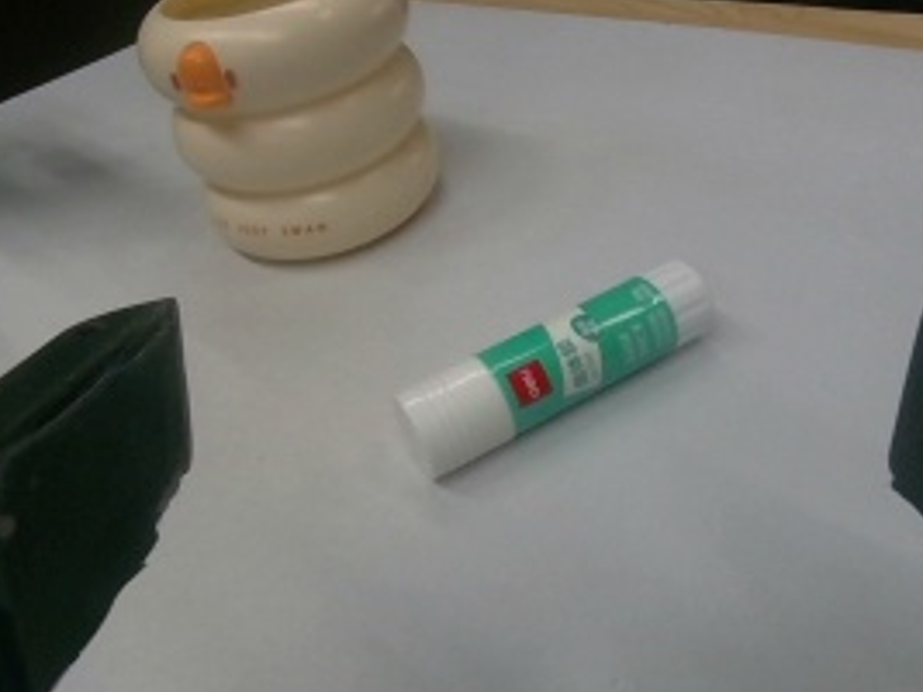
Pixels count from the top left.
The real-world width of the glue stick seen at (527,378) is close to 0.022 m.
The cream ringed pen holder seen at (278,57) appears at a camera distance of 0.249 m.
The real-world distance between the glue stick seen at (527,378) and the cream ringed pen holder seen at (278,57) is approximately 0.136 m.
